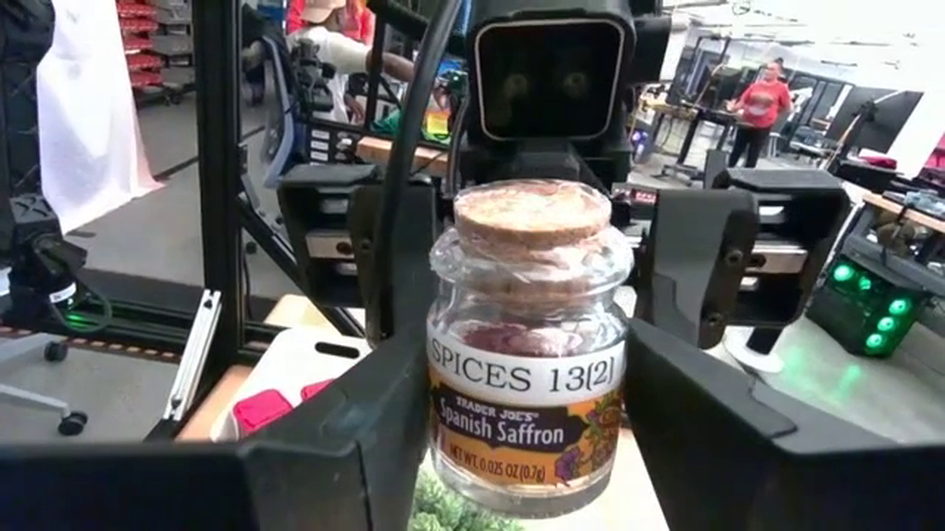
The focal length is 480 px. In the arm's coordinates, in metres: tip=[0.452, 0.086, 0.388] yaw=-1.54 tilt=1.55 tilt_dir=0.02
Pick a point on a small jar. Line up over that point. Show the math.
Small jar: at (533, 257)
Spot straight below the gripper: (516, 347)
Gap right in the image ~ -0.005 m (as if seen from straight overhead; perspective puts the point's pixel right of the landing spot)
Gap up in the image ~ -0.018 m (as if seen from straight overhead; perspective puts the point's pixel above the landing spot)
Image right, in the arm's axes = (cos(yaw), sin(yaw)) = (cos(-1.54), sin(-1.54)) = (0.031, -1.000)
Image up, in the arm's axes = (-sin(yaw), cos(yaw)) = (1.000, 0.031)
Move = gap right * image right + gap up * image up = -0.005 * (0.031, -1.000) + (-0.018) * (1.000, 0.031) = (-0.018, 0.004) m
Target = tip + move = (0.452, 0.086) + (-0.018, 0.004) = (0.434, 0.090) m
Distance to move = sqrt((-0.018)**2 + 0.004**2) = 0.018 m
Already lined up (within 0.02 m)? 0.018 < 0.02, so yes
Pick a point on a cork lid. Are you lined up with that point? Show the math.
Cork lid: at (536, 214)
Spot straight below the gripper: (516, 347)
Gap right in the image ~ -0.004 m
Gap up in the image ~ -0.012 m (as if seen from straight overhead; perspective puts the point's pixel above the landing spot)
Image right, in the arm's axes = (cos(yaw), sin(yaw)) = (cos(-1.54), sin(-1.54)) = (0.031, -1.000)
Image up, in the arm's axes = (-sin(yaw), cos(yaw)) = (1.000, 0.031)
Move = gap right * image right + gap up * image up = -0.004 * (0.031, -1.000) + (-0.012) * (1.000, 0.031) = (-0.012, 0.004) m
Target = tip + move = (0.452, 0.086) + (-0.012, 0.004) = (0.440, 0.090) m
Distance to move = sqrt((-0.012)**2 + 0.004**2) = 0.013 m
Lined up (within 0.02 m)? 0.013 < 0.02, so yes
